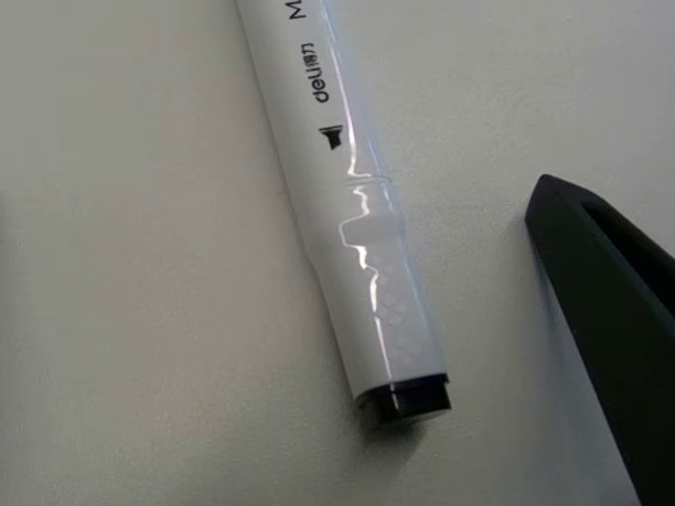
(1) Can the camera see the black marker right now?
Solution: yep
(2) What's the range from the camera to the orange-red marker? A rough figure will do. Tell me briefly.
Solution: I can't tell, because I don't see any orange-red marker.
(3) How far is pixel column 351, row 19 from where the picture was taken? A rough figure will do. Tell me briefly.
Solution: In this image, the depth of pixel column 351, row 19 is roughly 15 cm.
